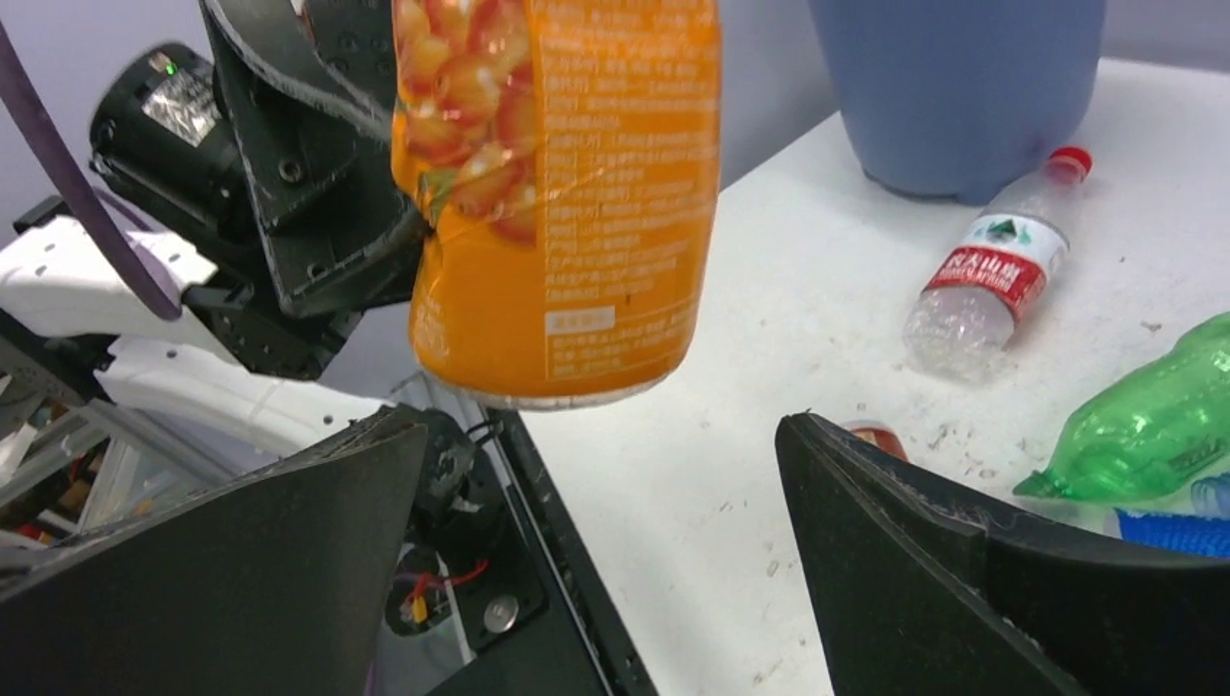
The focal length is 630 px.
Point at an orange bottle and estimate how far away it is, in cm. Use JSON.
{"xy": [562, 90], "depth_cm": 9.6}
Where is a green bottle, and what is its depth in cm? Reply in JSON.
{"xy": [1146, 434], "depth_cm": 33.8}
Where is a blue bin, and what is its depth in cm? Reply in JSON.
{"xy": [962, 73], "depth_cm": 48.5}
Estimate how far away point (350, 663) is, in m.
0.111
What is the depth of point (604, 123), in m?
0.100
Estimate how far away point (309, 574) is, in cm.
9.6
